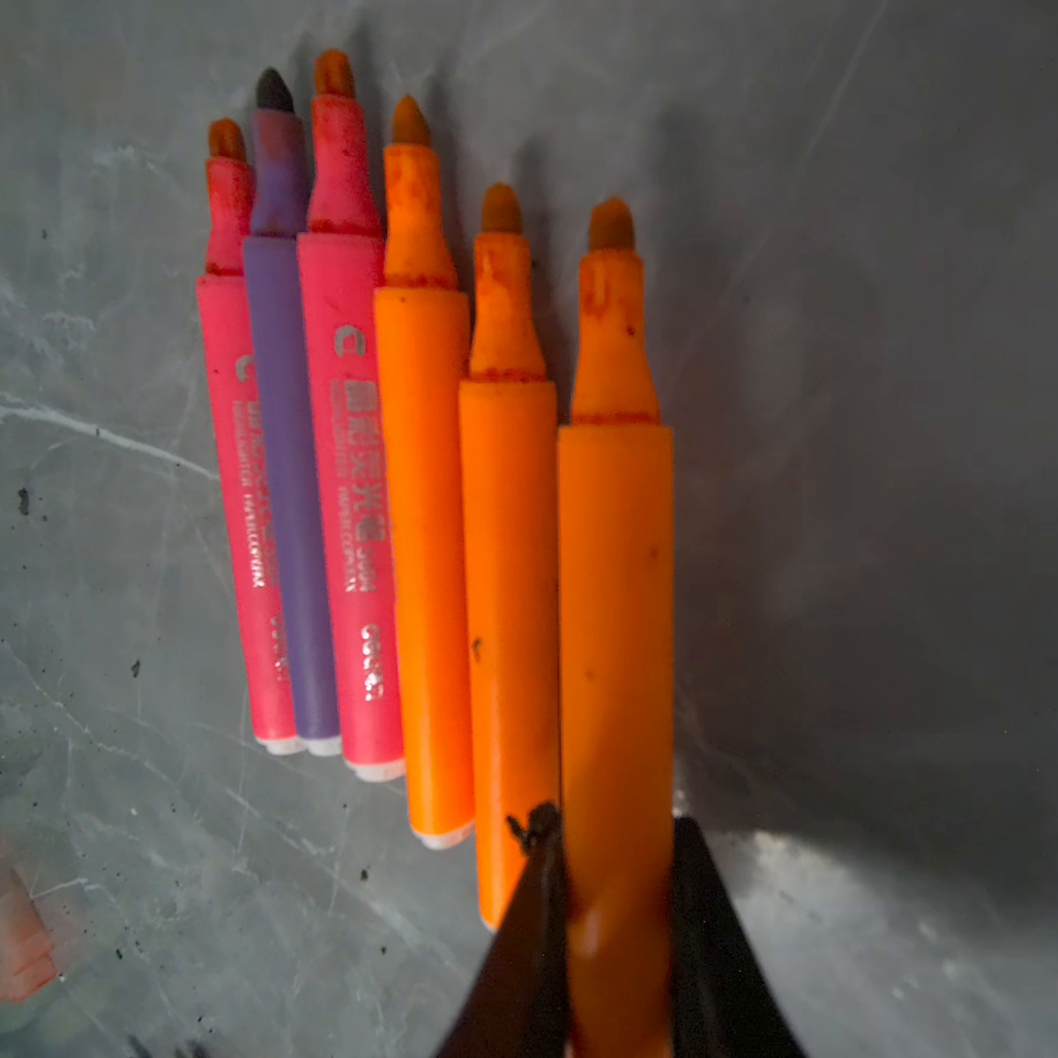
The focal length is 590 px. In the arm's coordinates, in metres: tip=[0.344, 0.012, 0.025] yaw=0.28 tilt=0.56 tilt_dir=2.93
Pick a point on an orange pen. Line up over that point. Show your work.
Orange pen: pixel (632, 883)
Where the gripper would land: (650, 792)
Error right in the picture ≈ 0.014 m (as if seen from straight overhead; perspective puts the point's pixel left of the landing spot)
Error up in the picture ≈ 0.015 m (as if seen from straight overhead; perspective puts the point's pixel below the landing spot)
Picture right, in the arm's axes = (cos(yaw), sin(yaw)) = (cos(0.28), sin(0.28)) = (0.961, 0.276)
Picture up, in the arm's axes = (-sin(yaw), cos(yaw)) = (-0.276, 0.961)
Move = error right × picture right + error up × picture up = 0.014 × (0.961, 0.276) + 0.015 × (-0.276, 0.961) = (0.009, 0.018) m
New position = tip + move = (0.344, 0.012) + (0.009, 0.018) = (0.353, 0.030) m
Length of the move = √(0.009² + 0.018²) = 0.02012 m
Lined up to begin with (within 0.02 m)? 0.02012 ≥ 0.02, so no
